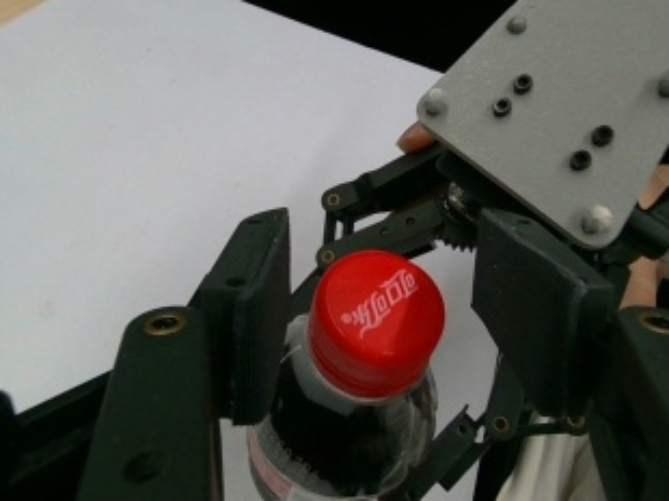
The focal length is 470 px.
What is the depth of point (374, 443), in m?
0.12
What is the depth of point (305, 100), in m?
0.43
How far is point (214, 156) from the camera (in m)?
0.37
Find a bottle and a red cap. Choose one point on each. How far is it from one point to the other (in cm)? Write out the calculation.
Bottle: pixel (339, 439), depth: about 12.4 cm
Red cap: pixel (376, 322), depth: about 10.9 cm
Difference in the image plane: about 3.5 cm
Depth difference = 12.4 - 10.9 = 1.5 cm
Straight-line distance = sqrt(difference in the image plane^2 + depth difference^2) = sqrt(3.5^2 + 1.5^2) = 3.8 cm
